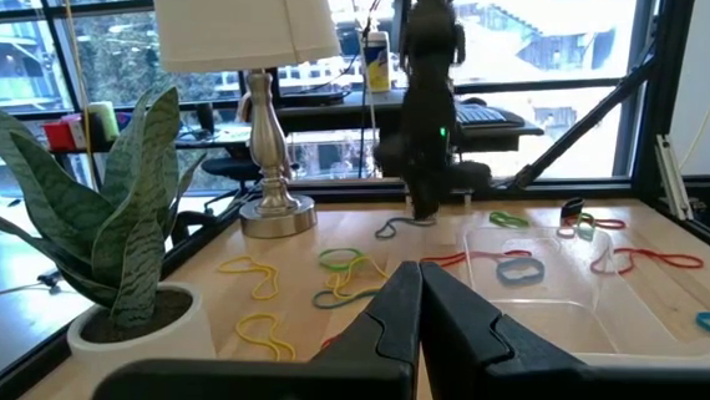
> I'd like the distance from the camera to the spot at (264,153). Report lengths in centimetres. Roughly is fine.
64
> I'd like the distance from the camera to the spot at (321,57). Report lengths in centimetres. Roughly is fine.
55
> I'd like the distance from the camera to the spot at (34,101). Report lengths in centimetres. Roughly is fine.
303
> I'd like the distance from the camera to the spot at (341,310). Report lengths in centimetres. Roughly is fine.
43
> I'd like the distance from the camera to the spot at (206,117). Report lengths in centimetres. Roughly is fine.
238
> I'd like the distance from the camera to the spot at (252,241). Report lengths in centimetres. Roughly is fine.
64
